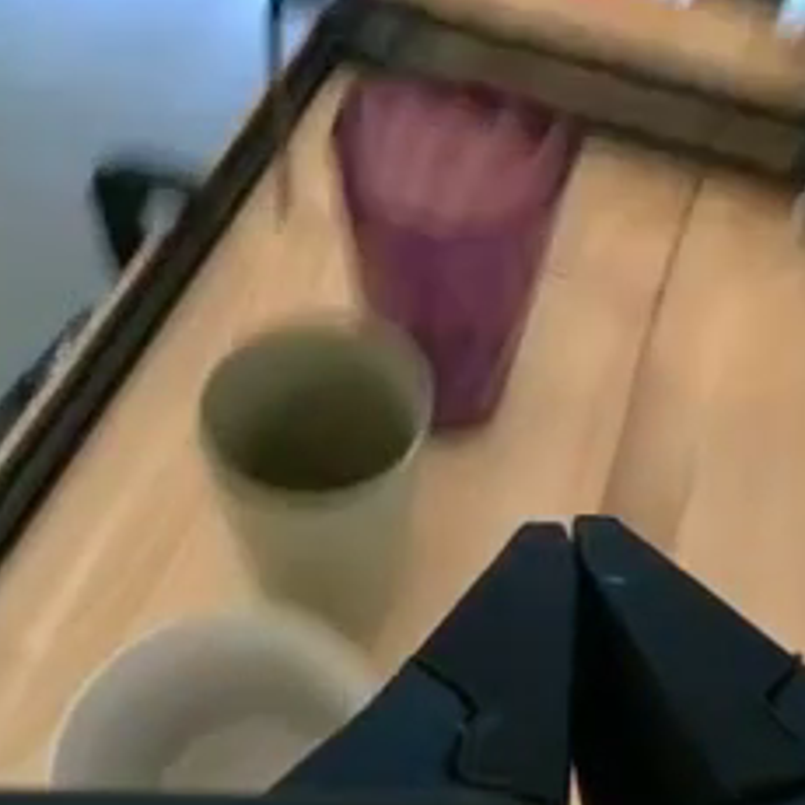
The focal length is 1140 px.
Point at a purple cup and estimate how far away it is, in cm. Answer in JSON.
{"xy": [453, 239], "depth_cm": 42.4}
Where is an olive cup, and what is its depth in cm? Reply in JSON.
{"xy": [316, 446], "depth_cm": 43.5}
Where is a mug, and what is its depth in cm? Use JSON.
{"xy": [211, 712], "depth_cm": 41.0}
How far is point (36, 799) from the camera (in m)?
0.035
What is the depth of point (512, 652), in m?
0.076
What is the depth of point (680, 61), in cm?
74.8
